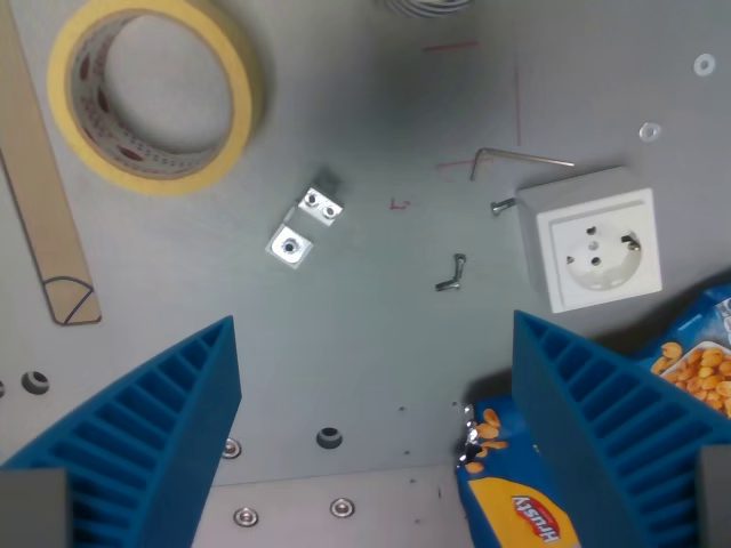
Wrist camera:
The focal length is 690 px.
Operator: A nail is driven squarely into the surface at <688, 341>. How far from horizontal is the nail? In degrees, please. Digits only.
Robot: 76
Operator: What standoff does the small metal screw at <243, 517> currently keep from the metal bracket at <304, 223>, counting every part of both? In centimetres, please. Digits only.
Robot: 20
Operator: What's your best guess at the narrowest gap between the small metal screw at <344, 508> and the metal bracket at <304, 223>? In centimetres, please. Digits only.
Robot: 19
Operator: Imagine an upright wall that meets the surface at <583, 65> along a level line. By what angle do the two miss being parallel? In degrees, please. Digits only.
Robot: 90
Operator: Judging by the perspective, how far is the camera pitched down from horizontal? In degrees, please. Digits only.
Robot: 68
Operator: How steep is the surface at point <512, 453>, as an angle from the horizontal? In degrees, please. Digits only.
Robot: 12
